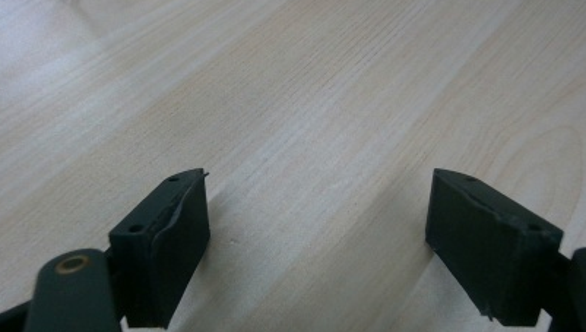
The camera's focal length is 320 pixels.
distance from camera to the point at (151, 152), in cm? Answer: ~12.4 cm
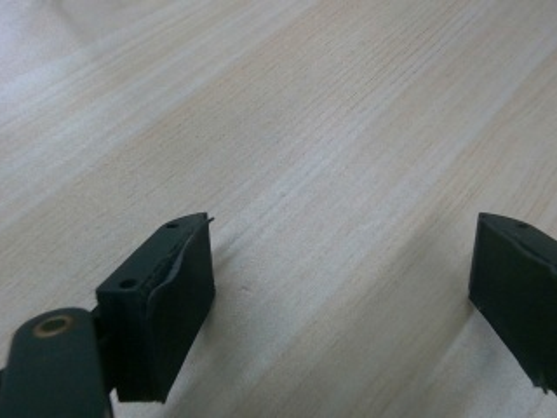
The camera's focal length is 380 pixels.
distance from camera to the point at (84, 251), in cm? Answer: ~12.1 cm
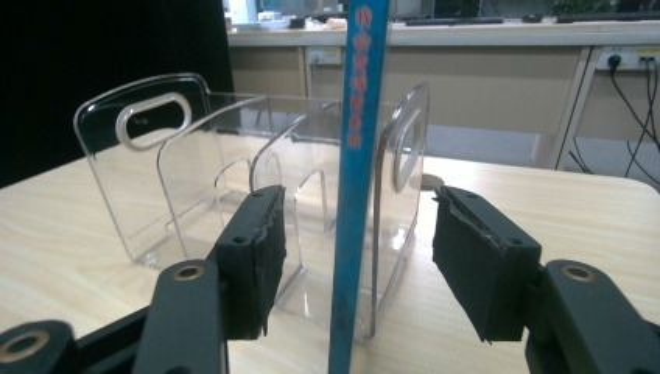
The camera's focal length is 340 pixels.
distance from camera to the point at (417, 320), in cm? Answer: ~24.5 cm
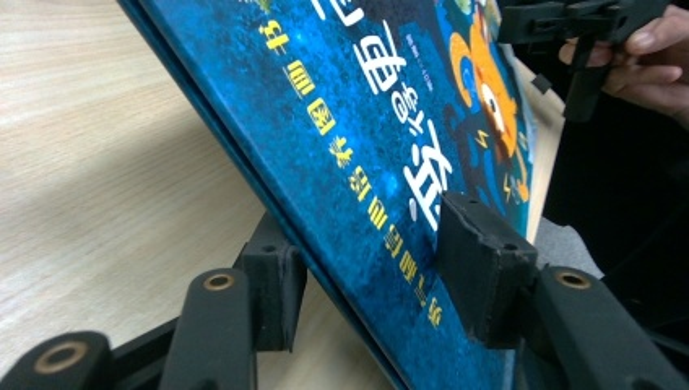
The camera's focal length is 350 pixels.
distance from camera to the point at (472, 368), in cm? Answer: ~10.2 cm
